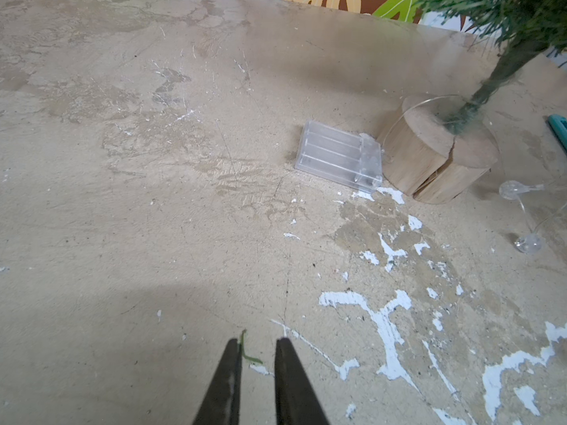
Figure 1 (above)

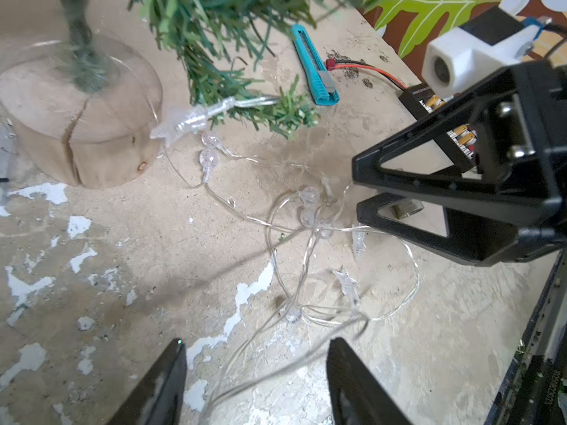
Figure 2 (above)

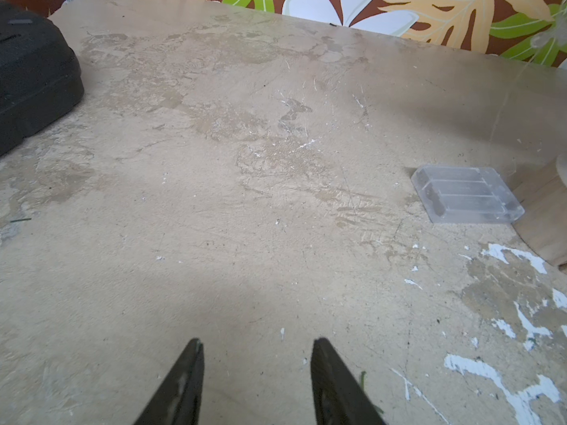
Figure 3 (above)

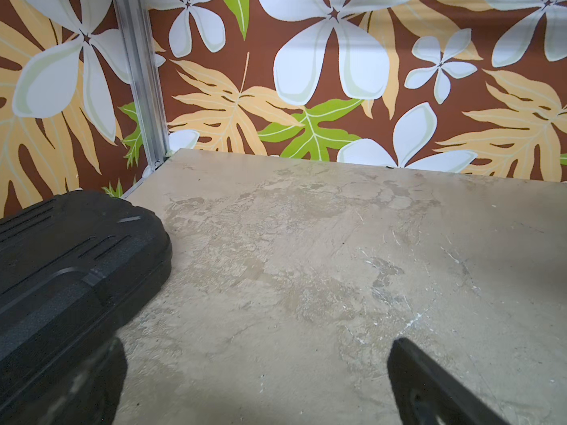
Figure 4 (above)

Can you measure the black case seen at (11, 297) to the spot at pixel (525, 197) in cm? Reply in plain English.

Just about 60.5 centimetres.

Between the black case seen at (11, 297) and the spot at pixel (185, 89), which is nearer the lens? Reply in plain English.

The black case seen at (11, 297).

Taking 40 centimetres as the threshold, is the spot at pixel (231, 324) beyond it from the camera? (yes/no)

no

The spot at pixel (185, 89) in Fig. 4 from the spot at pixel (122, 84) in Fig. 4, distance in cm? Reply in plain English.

About 10.6 centimetres apart.

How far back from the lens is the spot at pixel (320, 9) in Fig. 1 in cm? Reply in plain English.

About 47.0 centimetres from the camera.

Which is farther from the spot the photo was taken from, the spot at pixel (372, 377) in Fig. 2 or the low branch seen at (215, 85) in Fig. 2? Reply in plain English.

the low branch seen at (215, 85) in Fig. 2

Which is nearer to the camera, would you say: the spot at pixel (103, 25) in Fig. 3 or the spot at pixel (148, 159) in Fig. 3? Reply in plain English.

Going with the spot at pixel (148, 159) in Fig. 3.

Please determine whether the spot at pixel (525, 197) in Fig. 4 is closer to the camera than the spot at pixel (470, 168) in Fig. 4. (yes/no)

yes

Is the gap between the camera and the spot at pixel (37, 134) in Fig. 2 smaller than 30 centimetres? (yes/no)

yes

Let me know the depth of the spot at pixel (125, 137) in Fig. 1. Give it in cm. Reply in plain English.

The spot at pixel (125, 137) in Fig. 1 sits about 21.8 centimetres away.

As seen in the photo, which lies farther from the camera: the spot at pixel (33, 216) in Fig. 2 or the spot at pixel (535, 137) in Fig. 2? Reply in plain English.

The spot at pixel (33, 216) in Fig. 2 lies farther out.

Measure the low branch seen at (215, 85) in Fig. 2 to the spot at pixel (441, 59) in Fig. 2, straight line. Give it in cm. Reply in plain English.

About 16.4 centimetres apart.

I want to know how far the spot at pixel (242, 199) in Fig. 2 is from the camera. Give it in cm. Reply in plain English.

Around 23.5 centimetres.

